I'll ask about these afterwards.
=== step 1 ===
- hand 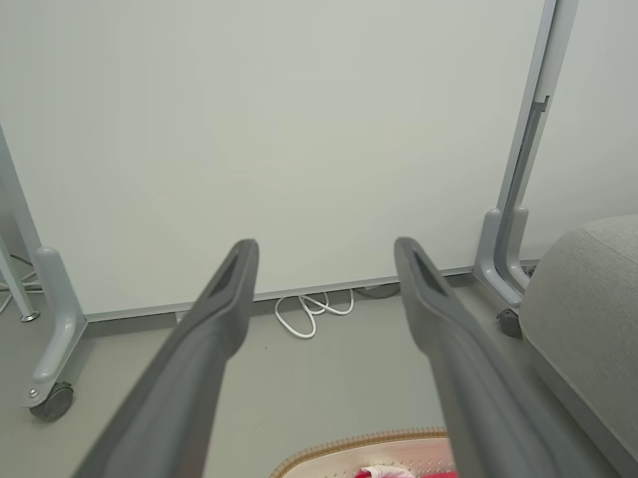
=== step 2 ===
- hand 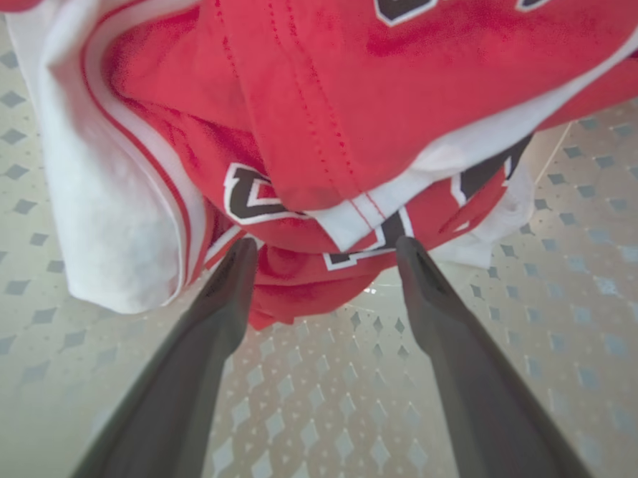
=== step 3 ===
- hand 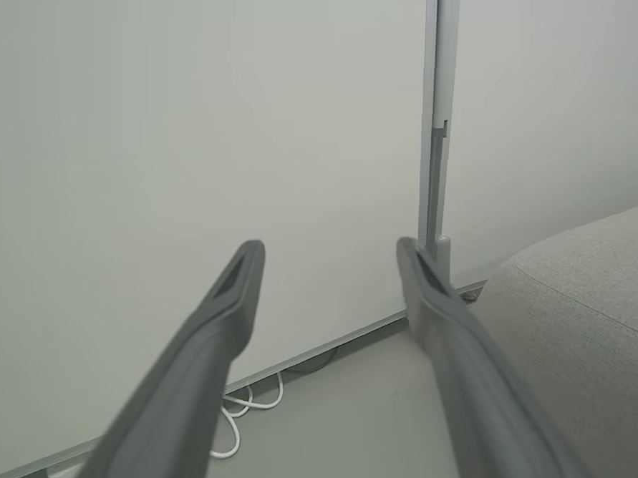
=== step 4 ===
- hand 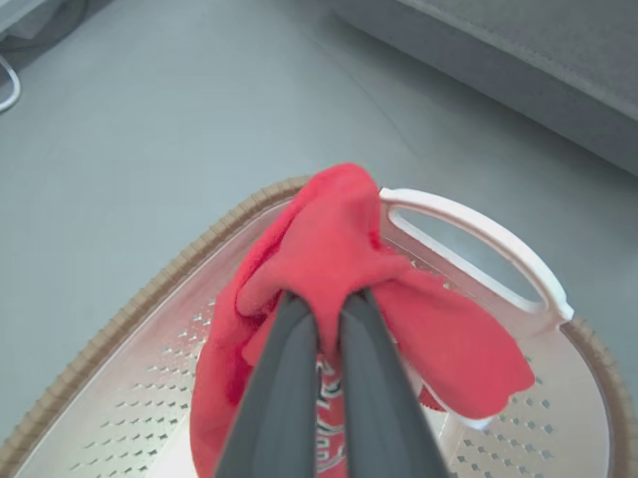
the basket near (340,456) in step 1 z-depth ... 0.43 m
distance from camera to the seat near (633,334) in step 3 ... 0.34 m
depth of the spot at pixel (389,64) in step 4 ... 0.43 m
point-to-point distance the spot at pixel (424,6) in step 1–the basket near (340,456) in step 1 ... 0.71 m
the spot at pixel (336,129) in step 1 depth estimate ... 0.66 m
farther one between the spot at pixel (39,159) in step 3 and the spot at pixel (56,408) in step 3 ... The spot at pixel (56,408) in step 3
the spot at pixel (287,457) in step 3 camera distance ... 0.62 m
